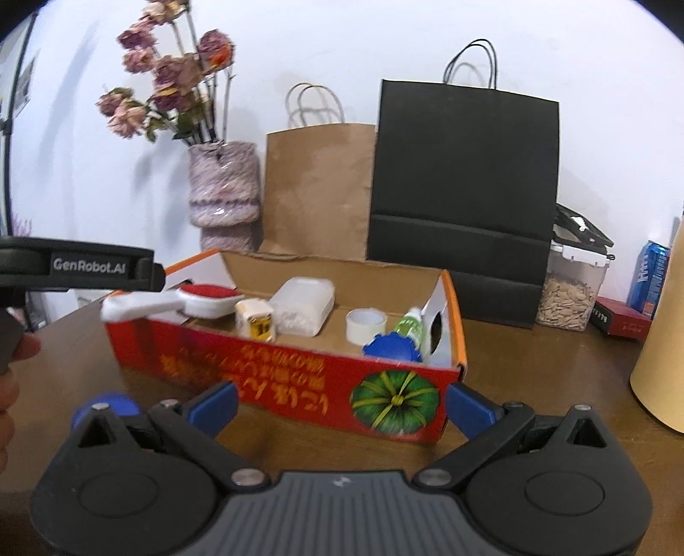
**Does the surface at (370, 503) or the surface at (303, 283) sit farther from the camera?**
the surface at (303, 283)

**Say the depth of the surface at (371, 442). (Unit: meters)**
approx. 0.222 metres

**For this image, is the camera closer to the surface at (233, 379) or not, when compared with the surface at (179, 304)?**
yep

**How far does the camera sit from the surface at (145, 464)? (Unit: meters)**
approx. 0.052 metres

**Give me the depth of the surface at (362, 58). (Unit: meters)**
approx. 0.435 metres

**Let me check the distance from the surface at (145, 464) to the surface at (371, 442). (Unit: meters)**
approx. 0.192 metres

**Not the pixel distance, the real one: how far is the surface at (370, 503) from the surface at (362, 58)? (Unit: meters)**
approx. 0.617 metres

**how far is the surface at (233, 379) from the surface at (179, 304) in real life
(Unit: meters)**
approx. 0.104 metres

